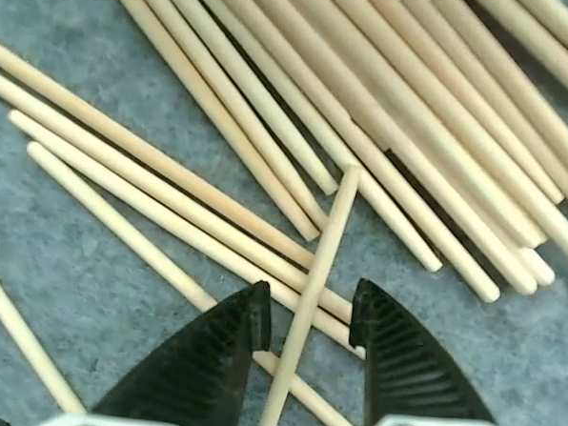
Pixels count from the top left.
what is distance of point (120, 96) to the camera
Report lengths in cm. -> About 13.8 centimetres.
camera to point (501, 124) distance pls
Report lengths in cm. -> Estimated at 11.6 centimetres.
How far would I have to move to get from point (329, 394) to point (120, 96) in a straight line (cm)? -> 11.8 centimetres or so.
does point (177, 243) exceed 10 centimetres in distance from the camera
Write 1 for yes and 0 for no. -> 1
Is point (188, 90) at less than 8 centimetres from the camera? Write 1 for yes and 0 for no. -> 0
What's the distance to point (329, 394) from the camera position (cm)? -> Point (329, 394) sits about 14.3 centimetres away.
